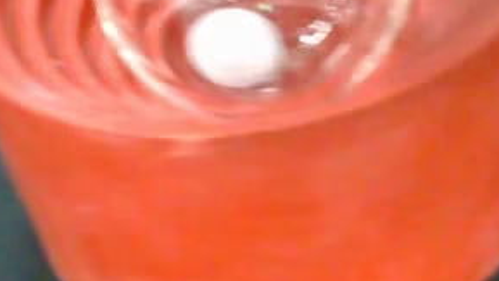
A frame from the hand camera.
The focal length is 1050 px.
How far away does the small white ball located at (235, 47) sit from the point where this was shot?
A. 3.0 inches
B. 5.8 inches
B
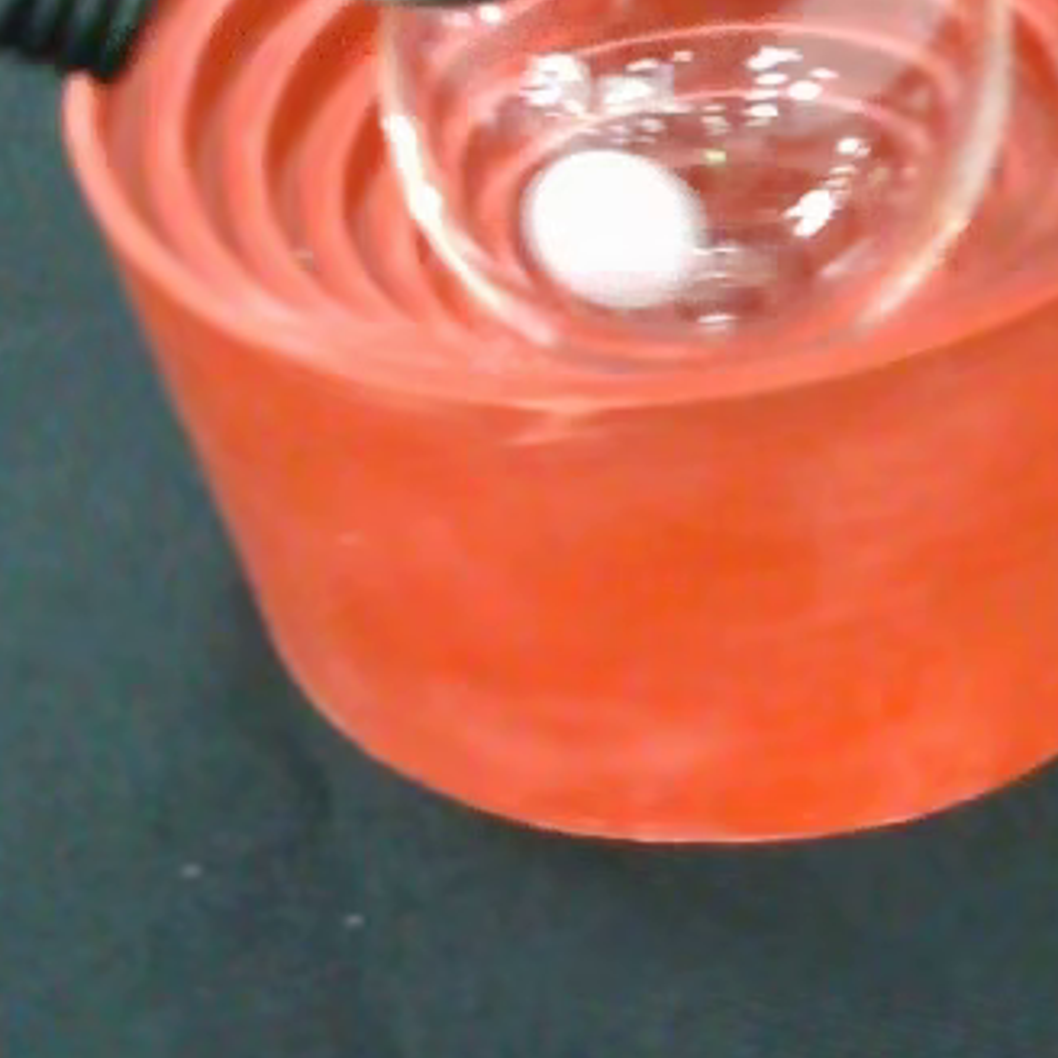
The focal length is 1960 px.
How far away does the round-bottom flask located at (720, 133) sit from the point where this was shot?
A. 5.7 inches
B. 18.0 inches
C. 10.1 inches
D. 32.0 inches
A
